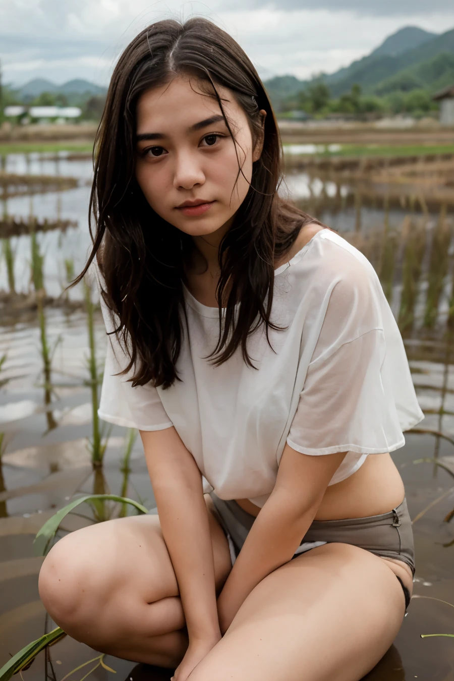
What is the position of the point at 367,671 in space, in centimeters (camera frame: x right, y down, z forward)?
(23, 54, 110)

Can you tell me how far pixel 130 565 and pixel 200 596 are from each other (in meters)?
0.13

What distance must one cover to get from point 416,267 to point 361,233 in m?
0.82

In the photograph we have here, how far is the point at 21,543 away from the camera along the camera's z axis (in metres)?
1.58

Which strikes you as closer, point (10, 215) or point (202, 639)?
point (202, 639)

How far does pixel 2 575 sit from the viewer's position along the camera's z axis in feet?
4.81

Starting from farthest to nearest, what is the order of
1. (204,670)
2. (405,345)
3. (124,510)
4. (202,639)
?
(405,345), (124,510), (202,639), (204,670)

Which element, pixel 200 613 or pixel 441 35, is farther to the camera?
pixel 441 35

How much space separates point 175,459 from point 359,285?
0.47m

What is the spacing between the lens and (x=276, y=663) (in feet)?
3.03

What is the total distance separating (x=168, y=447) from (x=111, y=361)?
0.20m

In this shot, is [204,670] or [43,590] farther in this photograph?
[43,590]

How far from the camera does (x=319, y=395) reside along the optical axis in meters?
1.04

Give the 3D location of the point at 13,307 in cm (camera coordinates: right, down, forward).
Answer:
(-108, -17, 339)

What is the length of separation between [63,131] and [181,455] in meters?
4.49

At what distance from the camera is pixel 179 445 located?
1.23m

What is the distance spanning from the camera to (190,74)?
965mm

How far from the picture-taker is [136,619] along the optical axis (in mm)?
1089

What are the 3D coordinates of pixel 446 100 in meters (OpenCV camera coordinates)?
(1.52, -1.66, 4.64)

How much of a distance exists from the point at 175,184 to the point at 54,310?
102 inches

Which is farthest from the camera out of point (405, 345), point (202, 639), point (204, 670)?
point (405, 345)

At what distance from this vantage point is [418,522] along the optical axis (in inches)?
66.4

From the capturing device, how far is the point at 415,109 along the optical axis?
4.66 m
